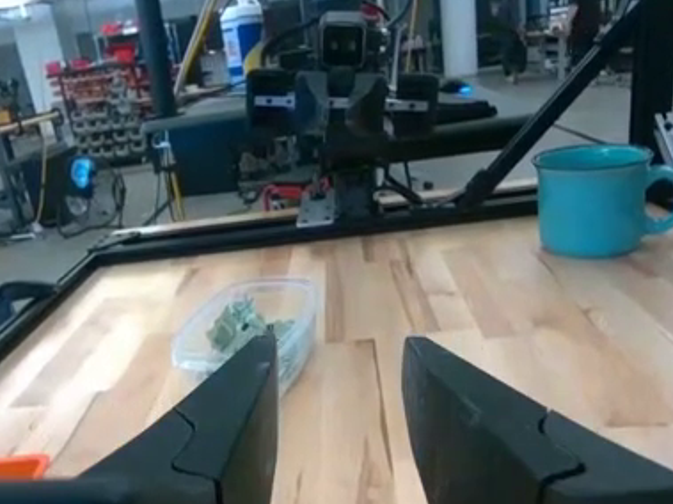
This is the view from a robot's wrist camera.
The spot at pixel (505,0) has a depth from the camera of 335 cm.
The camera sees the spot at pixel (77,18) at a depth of 343 cm.
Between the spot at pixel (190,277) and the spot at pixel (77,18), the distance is 359 cm.
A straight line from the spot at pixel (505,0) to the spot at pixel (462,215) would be 324 cm long.
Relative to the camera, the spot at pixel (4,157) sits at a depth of 302 cm.
